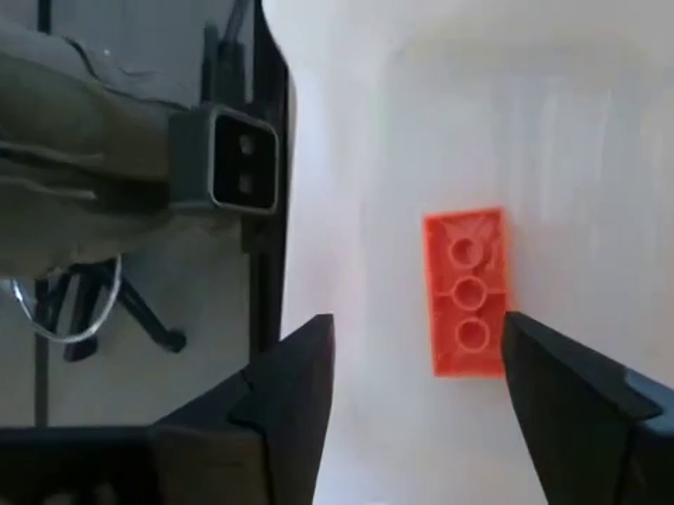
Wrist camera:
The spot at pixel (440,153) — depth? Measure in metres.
0.198 m
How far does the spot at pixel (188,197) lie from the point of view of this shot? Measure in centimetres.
19.7 cm
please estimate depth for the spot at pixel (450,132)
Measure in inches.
7.7 in
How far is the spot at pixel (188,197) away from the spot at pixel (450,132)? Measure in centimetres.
11.5 cm
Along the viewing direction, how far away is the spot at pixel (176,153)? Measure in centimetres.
20.0 cm
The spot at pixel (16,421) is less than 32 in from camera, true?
no
